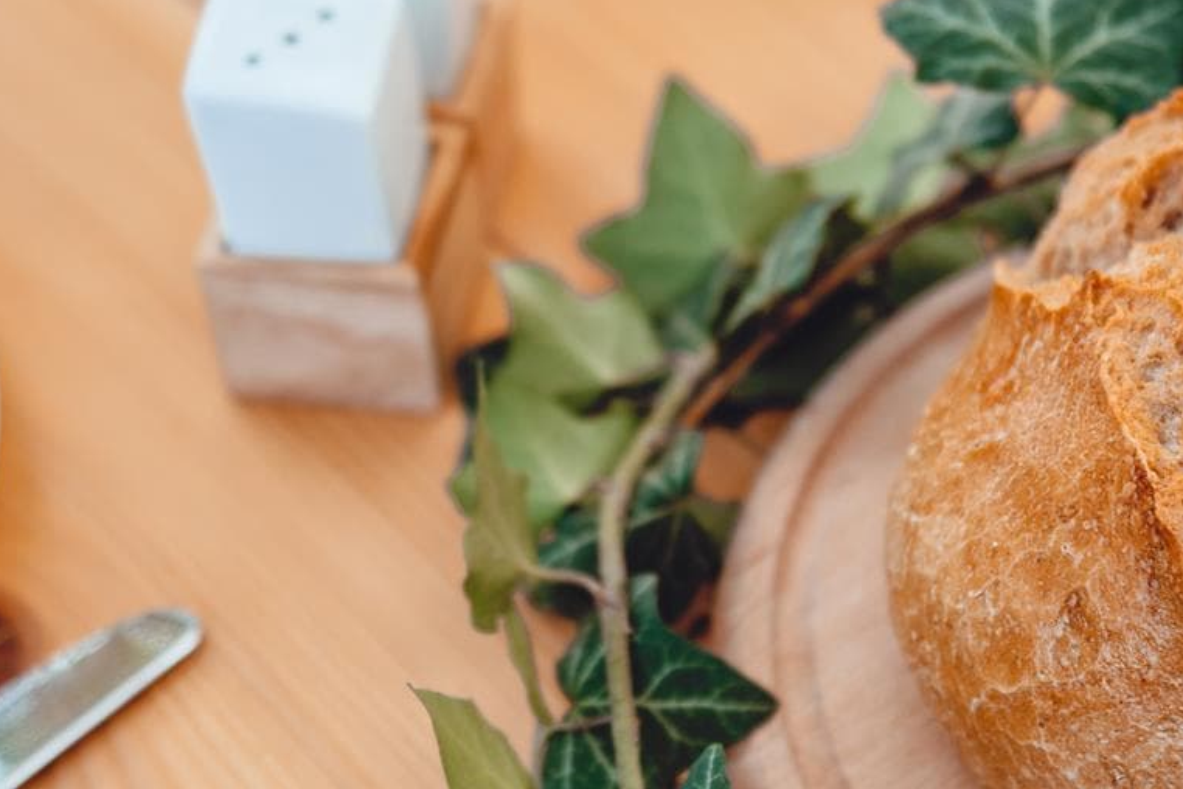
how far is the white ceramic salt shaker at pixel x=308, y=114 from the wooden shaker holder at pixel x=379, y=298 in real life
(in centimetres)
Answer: 5.4 cm
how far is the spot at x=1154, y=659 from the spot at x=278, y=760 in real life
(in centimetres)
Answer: 17.5 cm
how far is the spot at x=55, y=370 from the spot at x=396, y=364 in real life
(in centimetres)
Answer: 8.1 cm
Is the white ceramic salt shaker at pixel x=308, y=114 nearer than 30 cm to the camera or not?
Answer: No
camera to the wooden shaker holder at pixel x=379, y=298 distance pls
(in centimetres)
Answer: 48.6 cm
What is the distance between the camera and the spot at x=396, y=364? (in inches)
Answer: 19.9 in
